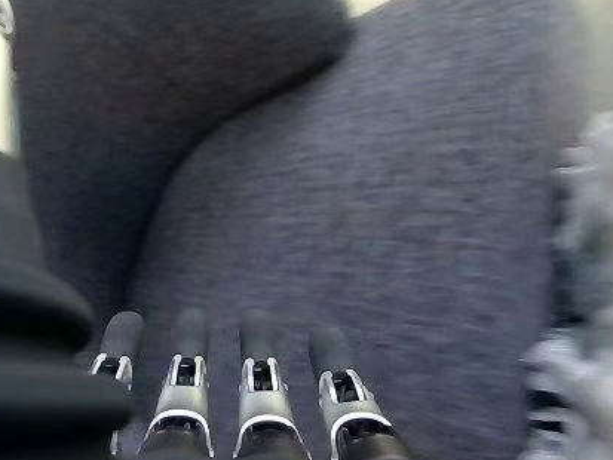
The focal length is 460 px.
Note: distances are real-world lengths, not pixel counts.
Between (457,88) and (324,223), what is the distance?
15.4cm

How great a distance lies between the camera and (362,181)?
441mm

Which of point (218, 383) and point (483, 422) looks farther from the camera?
point (218, 383)

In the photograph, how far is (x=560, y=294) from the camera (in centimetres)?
38.8

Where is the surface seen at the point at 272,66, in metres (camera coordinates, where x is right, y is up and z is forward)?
(-0.044, 0.198, 0.565)

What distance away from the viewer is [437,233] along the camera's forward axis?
380 mm

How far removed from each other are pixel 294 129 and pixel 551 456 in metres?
0.36

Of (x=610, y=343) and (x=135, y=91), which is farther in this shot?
(x=135, y=91)

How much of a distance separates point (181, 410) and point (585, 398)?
305mm

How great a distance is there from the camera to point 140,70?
23.28 inches

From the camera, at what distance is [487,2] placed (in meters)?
0.44

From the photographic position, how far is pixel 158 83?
61.0 cm

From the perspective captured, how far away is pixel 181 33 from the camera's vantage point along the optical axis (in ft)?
1.77

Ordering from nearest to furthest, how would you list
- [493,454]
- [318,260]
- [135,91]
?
1. [493,454]
2. [318,260]
3. [135,91]

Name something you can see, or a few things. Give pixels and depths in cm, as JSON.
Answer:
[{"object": "chair seat", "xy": [391, 199], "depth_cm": 41.4}]

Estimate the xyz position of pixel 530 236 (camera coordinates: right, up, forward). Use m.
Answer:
(0.147, -0.004, 0.363)

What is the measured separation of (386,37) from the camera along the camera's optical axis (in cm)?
50.3

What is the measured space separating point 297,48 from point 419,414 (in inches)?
15.59
